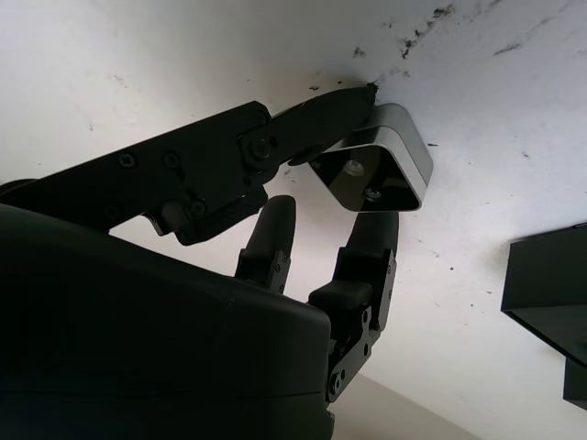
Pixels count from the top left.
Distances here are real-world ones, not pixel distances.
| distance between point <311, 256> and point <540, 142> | 200 mm |
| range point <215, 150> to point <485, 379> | 412 mm |
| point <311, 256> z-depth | 303 mm |
